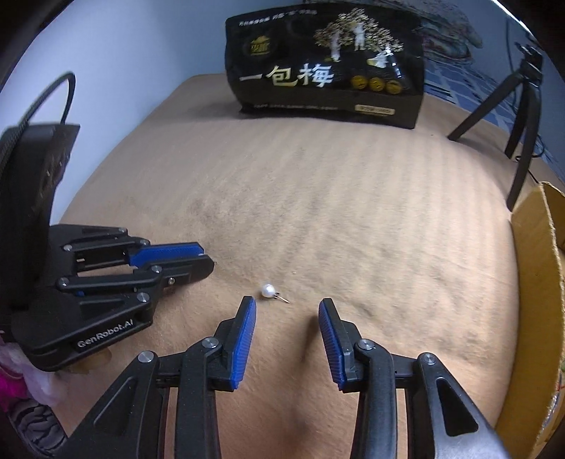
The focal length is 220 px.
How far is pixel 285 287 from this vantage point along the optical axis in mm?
142

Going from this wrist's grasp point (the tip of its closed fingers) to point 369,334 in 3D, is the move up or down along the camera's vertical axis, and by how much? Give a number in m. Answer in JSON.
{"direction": "down", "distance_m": 0.018}

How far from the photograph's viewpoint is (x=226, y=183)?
19.7 centimetres

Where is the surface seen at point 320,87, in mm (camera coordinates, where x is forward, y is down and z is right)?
(195, -178, 40)

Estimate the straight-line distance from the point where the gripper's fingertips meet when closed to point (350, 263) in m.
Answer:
0.05

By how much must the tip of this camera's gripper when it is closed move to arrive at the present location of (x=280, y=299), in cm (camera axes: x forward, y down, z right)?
(0.9, -0.1, -0.3)

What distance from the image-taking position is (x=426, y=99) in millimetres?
246

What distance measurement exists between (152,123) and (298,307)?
44.0 cm

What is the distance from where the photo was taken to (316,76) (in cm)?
18.8

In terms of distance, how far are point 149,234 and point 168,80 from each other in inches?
17.78

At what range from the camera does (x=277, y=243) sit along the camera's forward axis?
0.519ft

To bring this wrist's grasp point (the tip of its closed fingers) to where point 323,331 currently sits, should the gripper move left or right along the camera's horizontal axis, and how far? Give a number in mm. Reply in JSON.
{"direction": "right", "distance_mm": 19}

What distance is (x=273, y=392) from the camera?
110 millimetres

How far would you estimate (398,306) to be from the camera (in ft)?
0.40

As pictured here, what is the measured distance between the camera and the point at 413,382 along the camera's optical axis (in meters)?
0.06

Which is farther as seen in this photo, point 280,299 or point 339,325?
point 280,299

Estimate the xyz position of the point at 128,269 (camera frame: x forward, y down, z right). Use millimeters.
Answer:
(173, 24, -153)

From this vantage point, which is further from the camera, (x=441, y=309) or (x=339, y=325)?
(x=441, y=309)

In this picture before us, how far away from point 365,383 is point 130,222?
0.26 meters

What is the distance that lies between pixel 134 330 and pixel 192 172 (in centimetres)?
18.2

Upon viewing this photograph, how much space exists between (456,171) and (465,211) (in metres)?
0.06

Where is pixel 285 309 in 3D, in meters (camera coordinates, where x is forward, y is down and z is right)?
(0.135, 0.041, 0.001)

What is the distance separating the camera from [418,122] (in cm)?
21.5

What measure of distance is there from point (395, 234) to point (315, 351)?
0.10 metres

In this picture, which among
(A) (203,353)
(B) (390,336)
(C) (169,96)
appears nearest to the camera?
(A) (203,353)

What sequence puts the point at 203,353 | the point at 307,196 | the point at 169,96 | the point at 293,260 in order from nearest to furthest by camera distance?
the point at 203,353, the point at 293,260, the point at 307,196, the point at 169,96

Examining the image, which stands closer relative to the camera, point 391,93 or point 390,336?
point 390,336
